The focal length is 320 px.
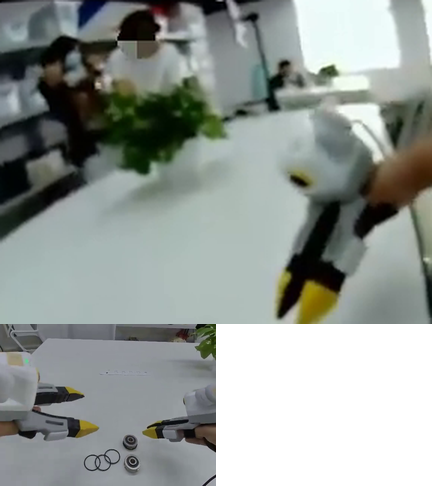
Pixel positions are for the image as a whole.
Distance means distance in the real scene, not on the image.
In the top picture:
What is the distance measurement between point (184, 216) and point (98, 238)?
8.40 inches

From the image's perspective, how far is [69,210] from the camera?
1.012 m

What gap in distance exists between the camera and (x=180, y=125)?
0.854m

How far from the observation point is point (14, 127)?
2.423 meters

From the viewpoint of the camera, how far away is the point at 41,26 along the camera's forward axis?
228.2 centimetres

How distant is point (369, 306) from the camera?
1.019 ft

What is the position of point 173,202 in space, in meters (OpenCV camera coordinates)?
(-0.107, 0.102, 0.805)

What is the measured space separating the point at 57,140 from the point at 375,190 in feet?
10.023

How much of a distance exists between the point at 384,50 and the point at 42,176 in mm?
4766

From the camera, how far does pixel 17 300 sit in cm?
50.3

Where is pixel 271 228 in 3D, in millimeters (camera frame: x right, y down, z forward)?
(99, 116, 553)

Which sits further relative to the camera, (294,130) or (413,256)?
(294,130)

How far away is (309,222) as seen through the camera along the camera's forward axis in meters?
0.317

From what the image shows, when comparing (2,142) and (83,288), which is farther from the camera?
(2,142)

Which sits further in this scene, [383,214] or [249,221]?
[249,221]

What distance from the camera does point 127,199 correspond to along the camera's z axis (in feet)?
3.080

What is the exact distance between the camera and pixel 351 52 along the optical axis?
4508 millimetres

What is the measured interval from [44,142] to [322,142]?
296.3cm

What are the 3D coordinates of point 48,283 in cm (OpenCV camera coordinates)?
(-33.9, 22.6, 54.4)

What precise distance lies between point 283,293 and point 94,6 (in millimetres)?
3896

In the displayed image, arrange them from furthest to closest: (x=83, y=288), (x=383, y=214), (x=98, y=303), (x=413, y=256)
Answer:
(x=83, y=288)
(x=98, y=303)
(x=413, y=256)
(x=383, y=214)

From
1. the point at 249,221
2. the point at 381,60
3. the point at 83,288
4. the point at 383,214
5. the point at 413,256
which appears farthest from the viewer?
the point at 381,60

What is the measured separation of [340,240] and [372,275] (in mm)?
158
